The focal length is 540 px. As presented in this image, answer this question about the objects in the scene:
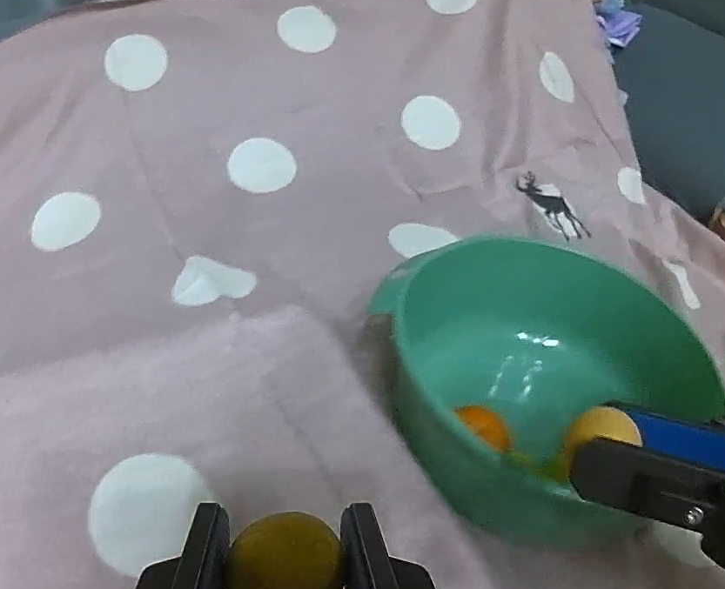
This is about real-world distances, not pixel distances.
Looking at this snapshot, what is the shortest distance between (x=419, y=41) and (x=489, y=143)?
0.153 meters

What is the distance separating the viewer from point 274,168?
52.8cm

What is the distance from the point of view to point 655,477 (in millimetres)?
118

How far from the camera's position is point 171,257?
41.5cm

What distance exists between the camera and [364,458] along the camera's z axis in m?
0.258

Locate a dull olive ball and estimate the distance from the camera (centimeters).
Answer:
[284, 574], 9.5 centimeters

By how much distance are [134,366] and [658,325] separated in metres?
0.335

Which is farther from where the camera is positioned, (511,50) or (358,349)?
(511,50)

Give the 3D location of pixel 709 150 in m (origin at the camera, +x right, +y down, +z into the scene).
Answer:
(0.494, -0.222, 0.627)

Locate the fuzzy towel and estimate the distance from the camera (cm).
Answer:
(118,413), 27.2 cm

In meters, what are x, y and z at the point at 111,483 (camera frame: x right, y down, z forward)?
(-0.131, 0.097, 0.247)

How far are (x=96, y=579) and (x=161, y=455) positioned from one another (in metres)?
0.078

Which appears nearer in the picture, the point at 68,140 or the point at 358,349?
the point at 358,349

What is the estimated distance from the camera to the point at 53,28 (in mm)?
446

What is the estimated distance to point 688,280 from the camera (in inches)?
22.35

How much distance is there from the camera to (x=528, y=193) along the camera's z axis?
0.575 meters

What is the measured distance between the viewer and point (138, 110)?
1.610 feet

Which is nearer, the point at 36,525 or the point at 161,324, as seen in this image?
the point at 36,525

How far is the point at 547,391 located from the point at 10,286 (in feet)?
1.376
